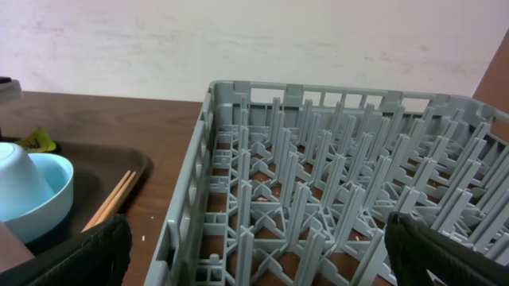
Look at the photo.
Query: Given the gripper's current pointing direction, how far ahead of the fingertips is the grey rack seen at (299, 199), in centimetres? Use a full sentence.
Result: Along where the gripper points, the separation between its tips and the grey rack seen at (299, 199) is 13.5 cm.
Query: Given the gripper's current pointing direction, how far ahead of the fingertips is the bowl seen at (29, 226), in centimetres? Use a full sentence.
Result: Along where the gripper points, the separation between its tips and the bowl seen at (29, 226) is 11.9 cm.
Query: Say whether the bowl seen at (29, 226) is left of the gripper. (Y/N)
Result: Y
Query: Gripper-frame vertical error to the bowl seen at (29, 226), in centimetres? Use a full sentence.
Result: The up/down offset of the bowl seen at (29, 226) from the tool axis, in gripper coordinates, is 10.6 cm down.
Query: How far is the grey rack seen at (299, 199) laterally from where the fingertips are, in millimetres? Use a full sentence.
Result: To line the gripper up with the grey rack seen at (299, 199), it needs to move 45 mm right.
